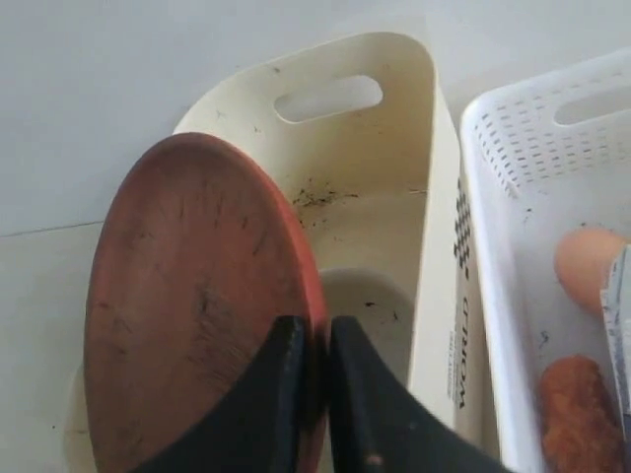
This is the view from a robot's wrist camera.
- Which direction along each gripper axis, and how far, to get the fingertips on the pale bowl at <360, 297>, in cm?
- right: 3.4 cm / down: 10.3 cm / forward: 20.7 cm
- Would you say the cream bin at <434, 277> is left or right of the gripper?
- right
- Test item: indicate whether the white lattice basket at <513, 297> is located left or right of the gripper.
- right
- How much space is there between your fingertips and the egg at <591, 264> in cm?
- about 19.1 cm
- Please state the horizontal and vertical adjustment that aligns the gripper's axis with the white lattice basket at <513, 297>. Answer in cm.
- right: 10.9 cm / down: 6.1 cm
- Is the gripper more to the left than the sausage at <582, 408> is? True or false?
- true
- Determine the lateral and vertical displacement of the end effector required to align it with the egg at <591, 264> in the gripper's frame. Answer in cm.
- right: 14.1 cm / down: 3.6 cm
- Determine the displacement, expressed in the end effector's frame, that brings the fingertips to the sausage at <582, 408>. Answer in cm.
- right: 12.3 cm / down: 8.9 cm / forward: 7.9 cm
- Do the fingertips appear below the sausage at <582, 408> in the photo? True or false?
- false
